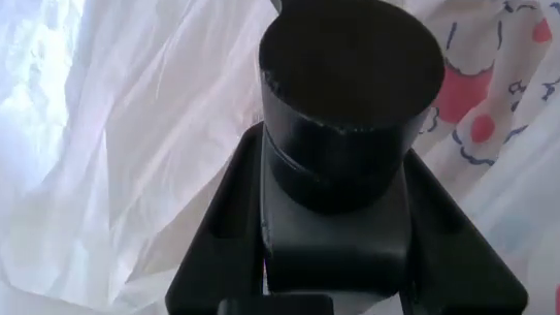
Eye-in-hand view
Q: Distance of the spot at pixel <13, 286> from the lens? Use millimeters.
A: Around 129 mm.
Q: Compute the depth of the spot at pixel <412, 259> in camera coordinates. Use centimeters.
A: Around 8.1 cm.
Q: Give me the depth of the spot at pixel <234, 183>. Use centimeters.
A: Around 9.6 cm.
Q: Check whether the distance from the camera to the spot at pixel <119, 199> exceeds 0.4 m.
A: No.
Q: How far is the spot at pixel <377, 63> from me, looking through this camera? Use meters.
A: Around 0.063 m.
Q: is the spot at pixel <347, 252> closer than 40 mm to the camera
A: No.
